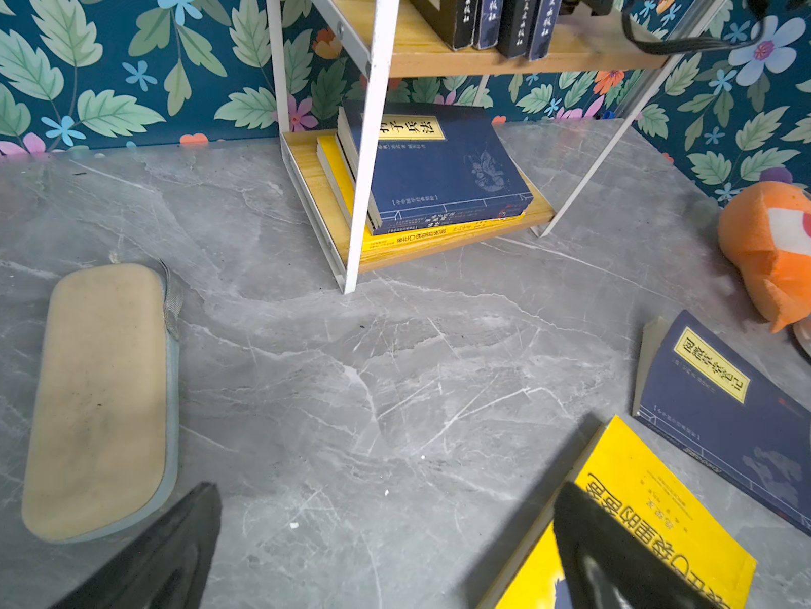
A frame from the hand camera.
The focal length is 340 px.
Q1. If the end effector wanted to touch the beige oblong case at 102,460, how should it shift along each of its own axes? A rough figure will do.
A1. You'd move 17 centimeters left, 8 centimeters down and 8 centimeters forward.

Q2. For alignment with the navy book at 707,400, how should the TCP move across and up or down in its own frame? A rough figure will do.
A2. The alignment correction needed for the navy book at 707,400 in the gripper frame is 34 centimeters right and 15 centimeters down.

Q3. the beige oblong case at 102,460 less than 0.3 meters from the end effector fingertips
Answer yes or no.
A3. yes

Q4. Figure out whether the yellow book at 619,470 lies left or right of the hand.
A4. Right!

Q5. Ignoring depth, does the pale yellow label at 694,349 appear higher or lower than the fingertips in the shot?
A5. The pale yellow label at 694,349 is higher in the shot.

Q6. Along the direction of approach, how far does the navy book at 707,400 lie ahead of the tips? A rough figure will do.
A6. The navy book at 707,400 is 21 centimeters ahead.

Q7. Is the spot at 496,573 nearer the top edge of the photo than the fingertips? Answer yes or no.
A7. No.

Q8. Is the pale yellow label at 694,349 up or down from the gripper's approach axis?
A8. The gripper should go down.

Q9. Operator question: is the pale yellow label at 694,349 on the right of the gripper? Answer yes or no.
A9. yes

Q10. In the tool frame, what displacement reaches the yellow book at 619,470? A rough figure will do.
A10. The fingertips will meet the yellow book at 619,470 after a gripper-frame move of 20 centimeters right, 16 centimeters down and 14 centimeters forward.

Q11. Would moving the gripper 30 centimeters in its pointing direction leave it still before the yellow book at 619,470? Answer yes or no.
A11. no

